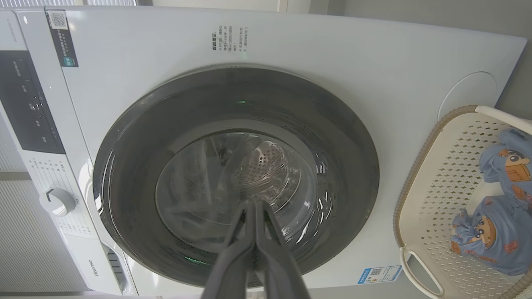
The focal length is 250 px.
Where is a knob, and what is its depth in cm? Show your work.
Position in the image: (59, 201)
Endpoints: (47, 188), (66, 214)
Size in the image = sqrt((66 - 47)**2 + (214 - 188)**2) = 32 px
Physical size ~ 5.4 cm
Depth = focal length * physical size / size in the image = 250 * 5.4 / 32 = 42.2 cm
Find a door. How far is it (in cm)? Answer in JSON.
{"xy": [128, 152], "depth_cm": 35.1}
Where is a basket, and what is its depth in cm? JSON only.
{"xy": [429, 188], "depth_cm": 46.8}
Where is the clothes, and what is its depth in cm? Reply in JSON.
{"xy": [511, 202], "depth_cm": 36.8}
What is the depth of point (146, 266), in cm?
50.1
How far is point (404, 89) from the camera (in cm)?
37.7
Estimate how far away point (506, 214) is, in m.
0.355
